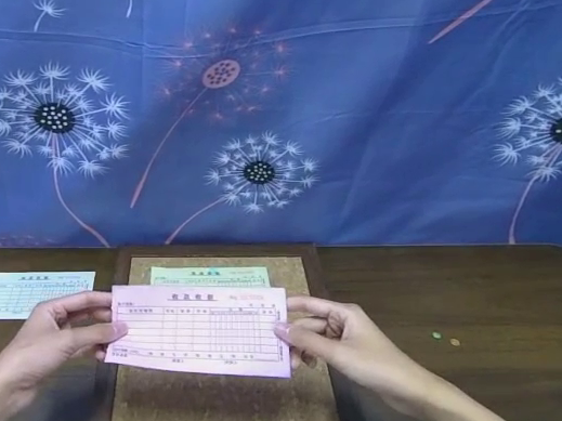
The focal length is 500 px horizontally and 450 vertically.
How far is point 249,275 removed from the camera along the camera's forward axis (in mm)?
743

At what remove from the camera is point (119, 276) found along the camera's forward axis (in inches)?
27.88

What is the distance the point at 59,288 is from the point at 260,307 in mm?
358

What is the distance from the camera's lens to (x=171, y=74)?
50.8cm

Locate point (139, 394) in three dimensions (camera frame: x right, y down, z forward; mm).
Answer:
(-165, 238, 589)

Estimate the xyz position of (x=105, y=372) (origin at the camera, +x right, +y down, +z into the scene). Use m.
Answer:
(-0.210, 0.218, 0.599)

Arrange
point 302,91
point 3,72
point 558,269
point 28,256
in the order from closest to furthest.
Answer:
point 3,72 → point 302,91 → point 28,256 → point 558,269

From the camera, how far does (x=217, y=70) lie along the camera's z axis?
52.3 cm

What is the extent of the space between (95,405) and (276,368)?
0.241 m

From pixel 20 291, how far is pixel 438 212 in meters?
0.625

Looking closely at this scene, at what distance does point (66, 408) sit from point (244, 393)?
20.6 centimetres

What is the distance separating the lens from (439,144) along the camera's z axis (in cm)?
69.7

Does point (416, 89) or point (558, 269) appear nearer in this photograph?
point (416, 89)

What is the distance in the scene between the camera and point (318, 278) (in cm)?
75.9

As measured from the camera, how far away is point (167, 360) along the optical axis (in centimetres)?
45.9

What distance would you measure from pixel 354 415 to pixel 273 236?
28.3 centimetres

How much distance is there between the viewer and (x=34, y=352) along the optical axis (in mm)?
400

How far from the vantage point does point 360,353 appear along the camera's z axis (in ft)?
1.503

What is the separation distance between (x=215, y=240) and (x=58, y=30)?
425 mm

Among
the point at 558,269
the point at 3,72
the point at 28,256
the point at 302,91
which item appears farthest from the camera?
the point at 558,269

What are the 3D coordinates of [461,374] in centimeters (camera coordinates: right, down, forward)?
(20.3, 21.0, 67.4)
